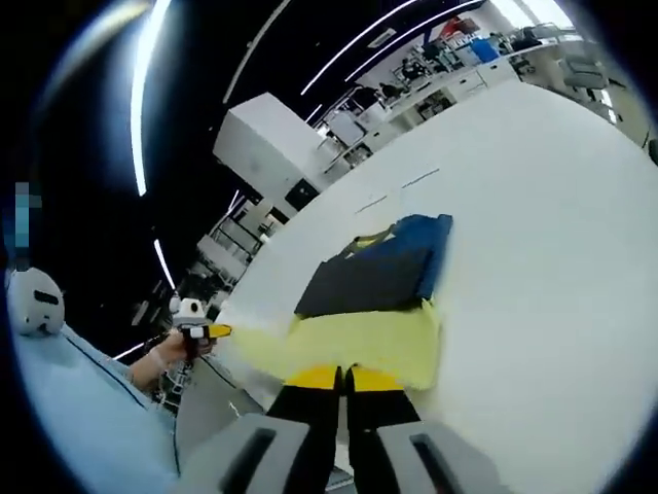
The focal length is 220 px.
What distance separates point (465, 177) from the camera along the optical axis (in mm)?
346

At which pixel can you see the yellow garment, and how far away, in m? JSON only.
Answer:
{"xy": [355, 341], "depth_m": 0.296}

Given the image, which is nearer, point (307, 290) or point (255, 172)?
point (307, 290)

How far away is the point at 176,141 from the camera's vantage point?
2210mm

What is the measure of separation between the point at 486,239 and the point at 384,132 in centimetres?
229.6

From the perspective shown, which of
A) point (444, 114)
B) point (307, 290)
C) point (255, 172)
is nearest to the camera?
point (307, 290)

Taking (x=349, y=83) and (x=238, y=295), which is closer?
(x=238, y=295)

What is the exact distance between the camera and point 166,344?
1.134ft

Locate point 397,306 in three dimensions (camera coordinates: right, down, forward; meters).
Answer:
(0.077, 0.058, 0.278)

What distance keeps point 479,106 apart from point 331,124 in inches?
81.60

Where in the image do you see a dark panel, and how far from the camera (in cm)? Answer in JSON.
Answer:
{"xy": [364, 283], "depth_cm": 36.1}

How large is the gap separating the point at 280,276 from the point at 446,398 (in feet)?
2.457

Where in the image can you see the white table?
(535, 206)

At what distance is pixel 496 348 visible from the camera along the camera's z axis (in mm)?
153

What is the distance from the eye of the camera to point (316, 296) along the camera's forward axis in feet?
1.514

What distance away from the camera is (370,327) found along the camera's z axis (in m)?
0.291

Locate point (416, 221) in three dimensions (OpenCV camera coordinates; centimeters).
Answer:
(13.4, -7.1, 35.7)

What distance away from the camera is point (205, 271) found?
5090 mm

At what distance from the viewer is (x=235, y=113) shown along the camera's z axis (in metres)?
2.267

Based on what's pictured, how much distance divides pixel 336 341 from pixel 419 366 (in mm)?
157
